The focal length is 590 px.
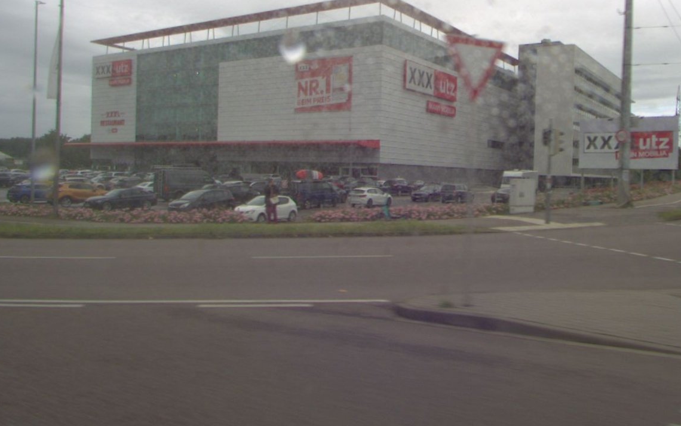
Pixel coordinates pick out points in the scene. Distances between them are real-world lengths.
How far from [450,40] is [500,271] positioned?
4.91 m

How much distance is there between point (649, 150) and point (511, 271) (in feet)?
142

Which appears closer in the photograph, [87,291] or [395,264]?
[87,291]

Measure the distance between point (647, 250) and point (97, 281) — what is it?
11.1m

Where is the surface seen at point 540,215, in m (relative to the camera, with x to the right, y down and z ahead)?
(7.89, 0.12, 22.51)

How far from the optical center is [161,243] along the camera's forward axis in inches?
645

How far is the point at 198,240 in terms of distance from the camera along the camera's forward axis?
55.9 ft

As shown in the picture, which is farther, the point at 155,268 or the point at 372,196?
the point at 372,196

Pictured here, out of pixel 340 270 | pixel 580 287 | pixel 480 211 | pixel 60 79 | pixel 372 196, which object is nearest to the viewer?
pixel 580 287

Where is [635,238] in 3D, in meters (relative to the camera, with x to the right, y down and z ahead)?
(8.09, 0.67, 15.44)

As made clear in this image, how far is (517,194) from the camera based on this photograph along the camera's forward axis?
78.5 feet

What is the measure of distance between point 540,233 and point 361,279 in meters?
9.81

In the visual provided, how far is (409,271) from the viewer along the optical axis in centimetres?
1021

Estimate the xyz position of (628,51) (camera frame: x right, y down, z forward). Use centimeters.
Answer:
(1259, -679, 2426)

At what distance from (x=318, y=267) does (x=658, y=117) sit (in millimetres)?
44680

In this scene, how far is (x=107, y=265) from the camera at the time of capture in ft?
38.4

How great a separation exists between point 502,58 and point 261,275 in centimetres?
550

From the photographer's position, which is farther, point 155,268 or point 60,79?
point 60,79

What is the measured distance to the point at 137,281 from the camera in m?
9.70

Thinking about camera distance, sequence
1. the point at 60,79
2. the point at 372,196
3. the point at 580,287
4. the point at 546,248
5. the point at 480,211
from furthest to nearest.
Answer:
the point at 372,196, the point at 60,79, the point at 480,211, the point at 546,248, the point at 580,287

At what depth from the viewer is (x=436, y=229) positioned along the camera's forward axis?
58.4 feet

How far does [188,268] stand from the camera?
11141 millimetres

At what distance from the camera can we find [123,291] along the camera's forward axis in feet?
28.6
